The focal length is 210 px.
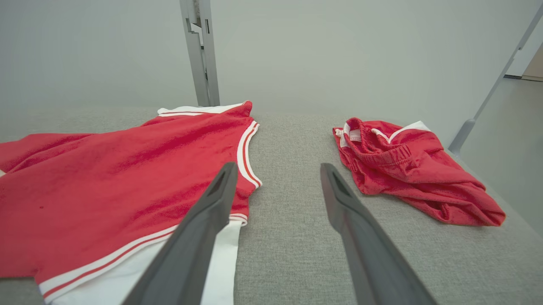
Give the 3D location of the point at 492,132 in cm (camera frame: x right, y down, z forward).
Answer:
(85.2, -6.9, 76.5)

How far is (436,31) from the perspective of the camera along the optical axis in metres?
0.59

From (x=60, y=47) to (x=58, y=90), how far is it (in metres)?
0.15

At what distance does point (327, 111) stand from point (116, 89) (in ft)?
2.35

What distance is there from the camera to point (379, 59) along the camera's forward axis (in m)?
0.64

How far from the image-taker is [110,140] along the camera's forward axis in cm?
25.5

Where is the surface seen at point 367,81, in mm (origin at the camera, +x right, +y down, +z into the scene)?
(315, -227, 675)

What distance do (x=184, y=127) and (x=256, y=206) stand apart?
0.16m

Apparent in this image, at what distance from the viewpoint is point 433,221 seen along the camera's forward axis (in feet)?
0.73

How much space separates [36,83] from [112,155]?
76.7 cm

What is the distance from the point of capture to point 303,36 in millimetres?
601

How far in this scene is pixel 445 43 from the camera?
0.61m

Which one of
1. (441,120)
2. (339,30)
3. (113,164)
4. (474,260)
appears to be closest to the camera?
(474,260)

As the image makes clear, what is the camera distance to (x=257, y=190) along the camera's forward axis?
0.24 meters

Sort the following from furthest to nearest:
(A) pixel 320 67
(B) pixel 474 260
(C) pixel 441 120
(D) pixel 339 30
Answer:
(C) pixel 441 120 → (A) pixel 320 67 → (D) pixel 339 30 → (B) pixel 474 260

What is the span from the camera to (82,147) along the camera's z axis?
24.4 cm

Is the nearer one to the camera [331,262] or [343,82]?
[331,262]

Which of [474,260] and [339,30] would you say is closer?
[474,260]

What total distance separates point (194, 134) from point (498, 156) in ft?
3.67

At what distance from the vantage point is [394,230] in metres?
0.21

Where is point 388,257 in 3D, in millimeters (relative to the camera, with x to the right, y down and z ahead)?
(35, 32, 62)

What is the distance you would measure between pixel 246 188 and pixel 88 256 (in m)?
0.14

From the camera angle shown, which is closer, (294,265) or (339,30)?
(294,265)
